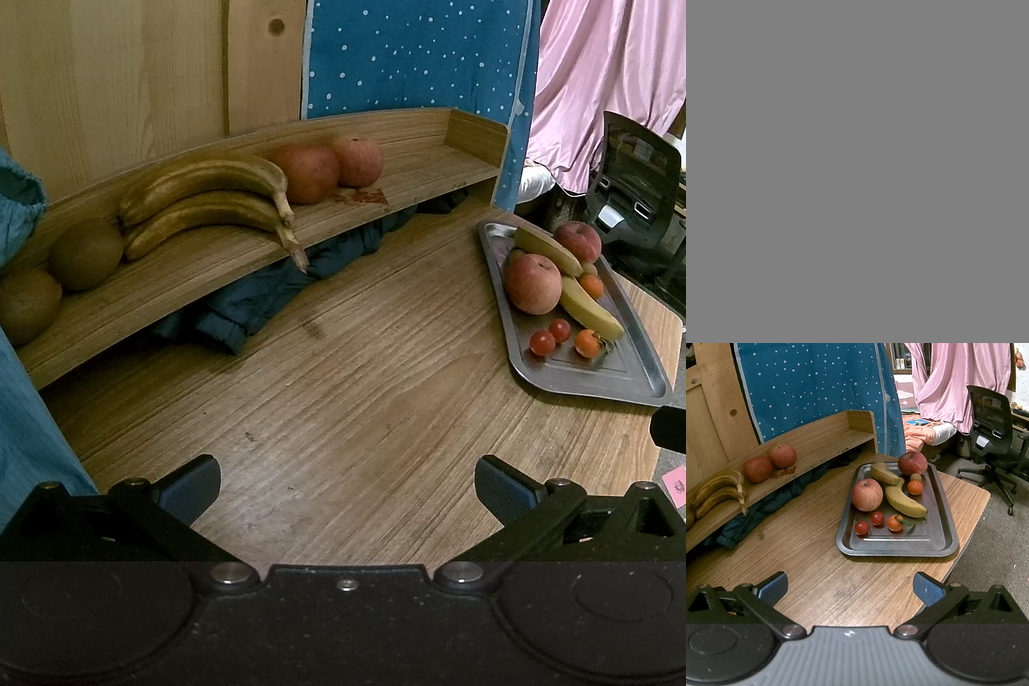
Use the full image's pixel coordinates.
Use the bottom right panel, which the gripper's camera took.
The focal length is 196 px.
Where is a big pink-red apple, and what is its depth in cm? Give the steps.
Pixel: (866, 494)
Edges: (850, 495), (883, 495)
Apparent size = 883 - 850 = 33 px
True size ~ 6.2 cm
Distance from the camera = focal length * true size / apparent size = 196 * 6.2 / 33 = 36.8 cm
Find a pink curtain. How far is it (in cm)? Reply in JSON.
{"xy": [962, 379], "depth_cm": 137.4}
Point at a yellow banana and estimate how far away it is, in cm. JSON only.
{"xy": [904, 501], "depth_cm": 35.0}
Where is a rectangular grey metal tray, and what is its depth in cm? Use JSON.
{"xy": [944, 524], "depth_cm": 32.0}
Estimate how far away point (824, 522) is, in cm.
38.7
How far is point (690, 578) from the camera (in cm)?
32.2
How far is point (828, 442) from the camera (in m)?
0.53
